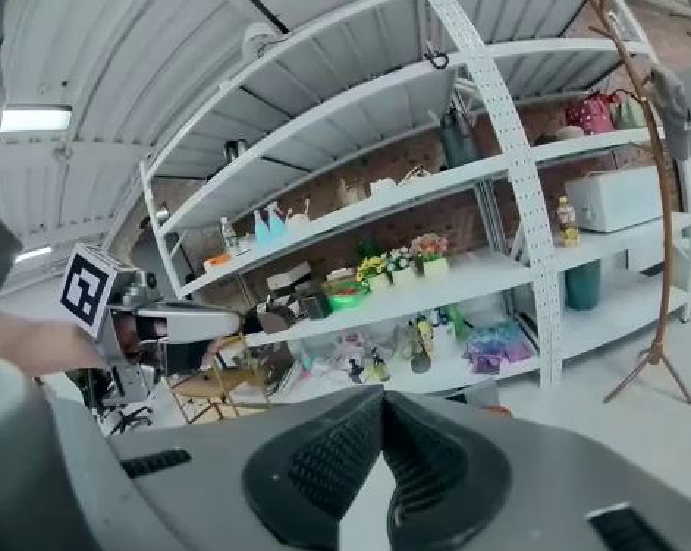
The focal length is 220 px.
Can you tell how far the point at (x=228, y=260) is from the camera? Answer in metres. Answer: 1.34
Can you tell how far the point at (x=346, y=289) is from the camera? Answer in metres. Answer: 1.19
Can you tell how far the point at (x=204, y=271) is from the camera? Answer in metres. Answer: 2.18
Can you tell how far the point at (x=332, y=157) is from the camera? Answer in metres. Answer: 1.33
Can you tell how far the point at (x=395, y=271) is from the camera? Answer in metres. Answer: 1.09
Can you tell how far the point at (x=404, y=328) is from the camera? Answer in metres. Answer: 1.47
